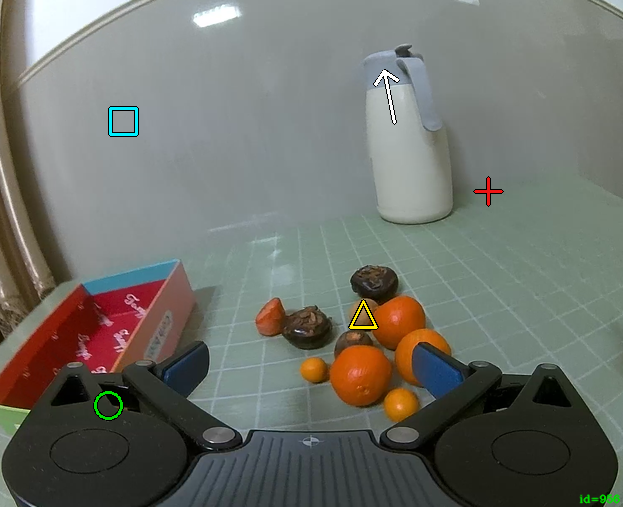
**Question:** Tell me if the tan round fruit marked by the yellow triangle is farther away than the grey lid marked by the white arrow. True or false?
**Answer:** False.

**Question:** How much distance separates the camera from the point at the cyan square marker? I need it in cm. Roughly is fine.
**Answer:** 51

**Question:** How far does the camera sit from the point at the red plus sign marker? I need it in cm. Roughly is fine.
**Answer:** 56

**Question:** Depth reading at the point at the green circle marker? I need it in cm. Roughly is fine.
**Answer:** 6

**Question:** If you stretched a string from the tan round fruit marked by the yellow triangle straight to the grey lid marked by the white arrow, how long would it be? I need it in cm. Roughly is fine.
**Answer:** 35

